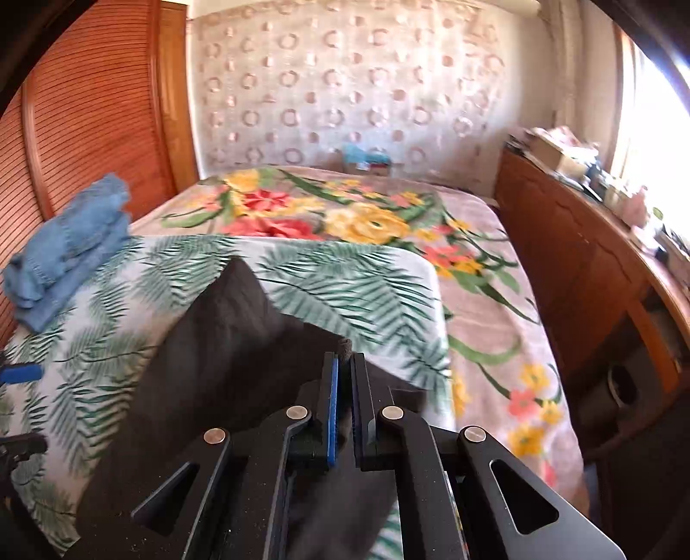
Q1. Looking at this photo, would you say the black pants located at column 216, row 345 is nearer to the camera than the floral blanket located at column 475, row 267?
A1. yep

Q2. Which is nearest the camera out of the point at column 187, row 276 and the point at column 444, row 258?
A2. point at column 187, row 276

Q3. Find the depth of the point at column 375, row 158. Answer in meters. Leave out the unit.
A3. 1.644

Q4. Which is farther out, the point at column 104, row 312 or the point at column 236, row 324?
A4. point at column 104, row 312

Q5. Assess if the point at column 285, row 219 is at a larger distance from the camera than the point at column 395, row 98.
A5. nope

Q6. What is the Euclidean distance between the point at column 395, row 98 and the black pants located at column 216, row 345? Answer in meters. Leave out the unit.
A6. 1.887

